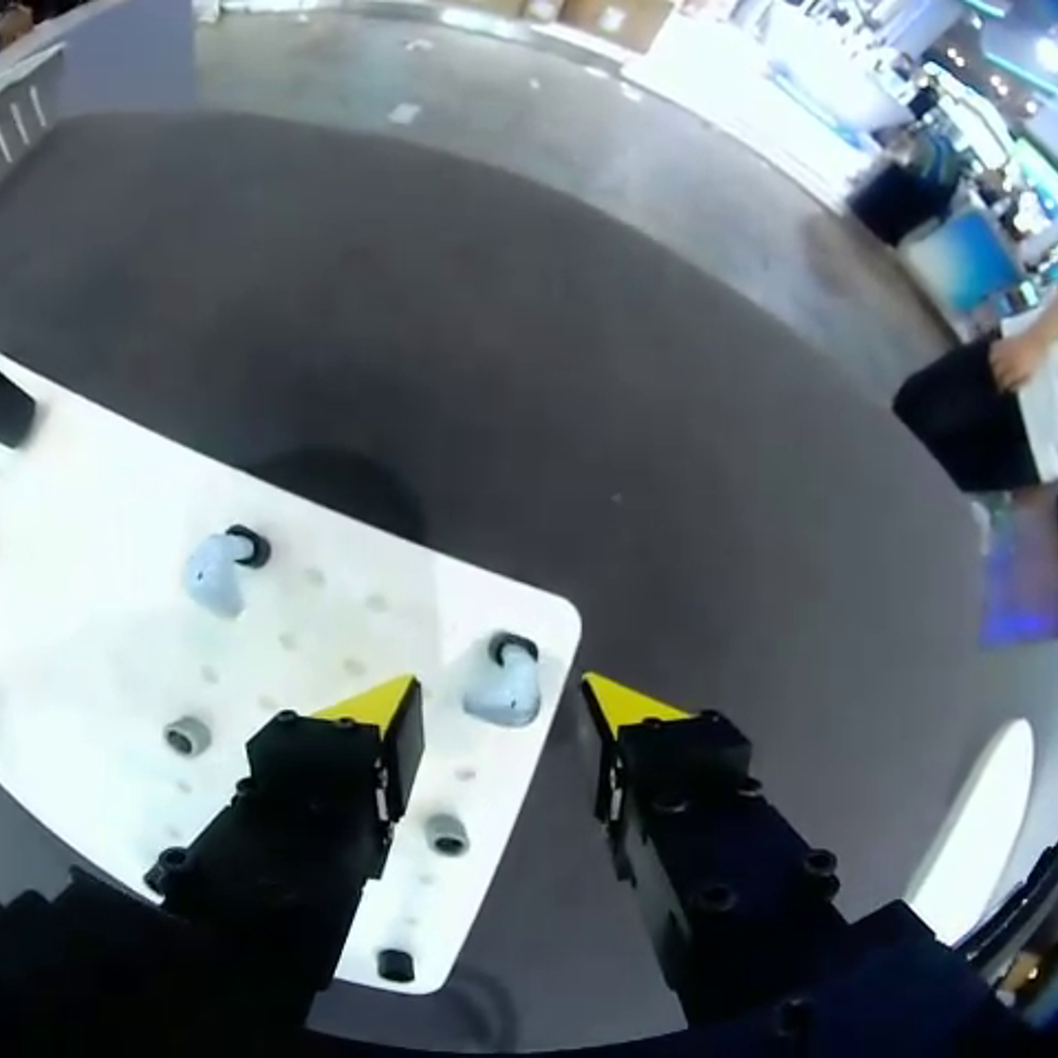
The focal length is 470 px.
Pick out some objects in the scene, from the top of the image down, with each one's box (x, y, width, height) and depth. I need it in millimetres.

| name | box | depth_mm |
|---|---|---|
| light blue plastic part | [183, 533, 70, 86] | 87 |
| light blue plastic part | [463, 644, 79, 83] | 100 |

